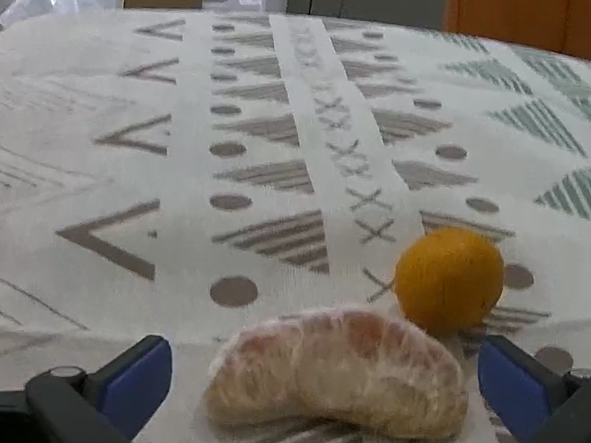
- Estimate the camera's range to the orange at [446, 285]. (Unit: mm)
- Approximately 198 millimetres.
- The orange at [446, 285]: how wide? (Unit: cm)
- Approximately 4.3 centimetres.
